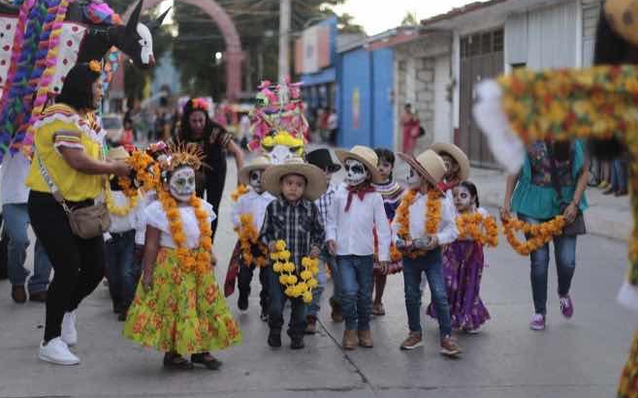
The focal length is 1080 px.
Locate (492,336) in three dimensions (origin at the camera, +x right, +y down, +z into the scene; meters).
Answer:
(1.25, 0.99, 7.84)

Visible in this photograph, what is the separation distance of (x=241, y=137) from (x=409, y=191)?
29.8 m

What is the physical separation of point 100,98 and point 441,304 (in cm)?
264

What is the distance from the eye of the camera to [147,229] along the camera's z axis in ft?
22.2

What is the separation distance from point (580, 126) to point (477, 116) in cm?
34

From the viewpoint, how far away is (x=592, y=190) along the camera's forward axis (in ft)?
62.5

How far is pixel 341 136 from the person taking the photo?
149 feet

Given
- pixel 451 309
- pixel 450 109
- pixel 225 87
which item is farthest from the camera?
pixel 225 87

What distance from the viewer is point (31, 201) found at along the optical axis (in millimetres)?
6923

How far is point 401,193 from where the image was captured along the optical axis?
8.88 m

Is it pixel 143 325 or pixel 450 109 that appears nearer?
pixel 143 325

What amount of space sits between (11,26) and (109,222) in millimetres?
3023

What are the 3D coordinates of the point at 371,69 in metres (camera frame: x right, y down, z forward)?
(1.86, -4.56, 38.09)

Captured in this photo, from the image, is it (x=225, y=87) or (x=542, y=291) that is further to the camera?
(x=225, y=87)

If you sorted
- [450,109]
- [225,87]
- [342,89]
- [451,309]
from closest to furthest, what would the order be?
[451,309] → [450,109] → [342,89] → [225,87]

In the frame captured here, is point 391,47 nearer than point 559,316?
No

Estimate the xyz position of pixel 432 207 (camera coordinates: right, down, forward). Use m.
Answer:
(0.77, 0.06, 7.34)

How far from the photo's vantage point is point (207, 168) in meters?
9.62

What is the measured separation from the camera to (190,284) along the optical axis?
6710 millimetres

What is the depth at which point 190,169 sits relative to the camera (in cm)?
684

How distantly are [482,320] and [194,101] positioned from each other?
3368 mm

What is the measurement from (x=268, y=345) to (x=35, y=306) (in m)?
2.41

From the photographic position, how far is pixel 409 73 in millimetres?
32665
